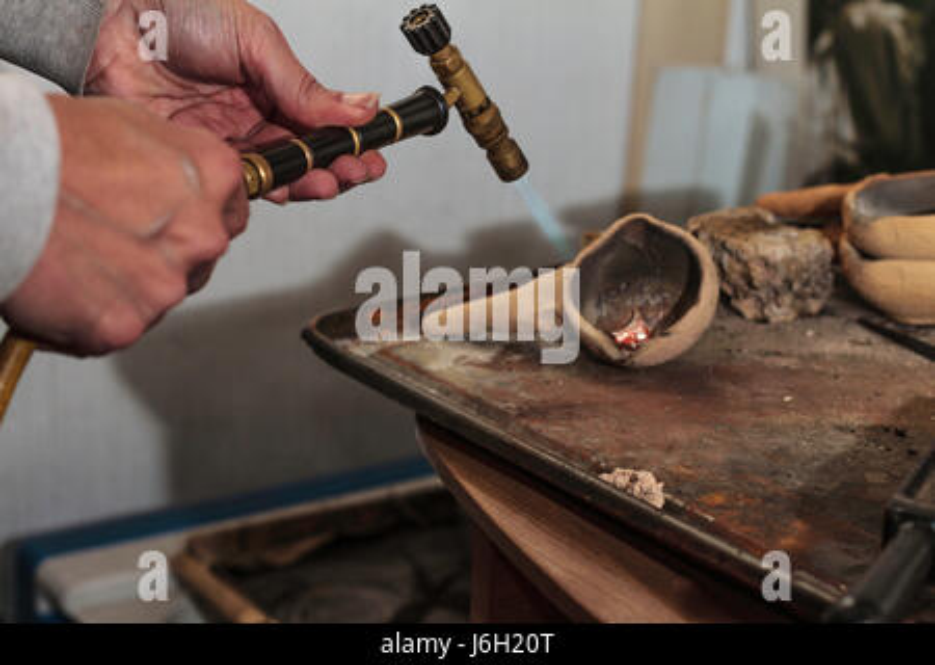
Q: width check, the brass torch fitting at pixel (478, 113) vs 3 centimetres: is it wider
Yes or no?
A: no
Q: What's the physical length of the rock chunk at pixel (767, 262)? No need to be exact. Spell it out.
A: eight centimetres
Q: What's the depth of the rock chunk at pixel (767, 262) in this frame? No need to be exact. Spell it out.
A: seventy-seven centimetres
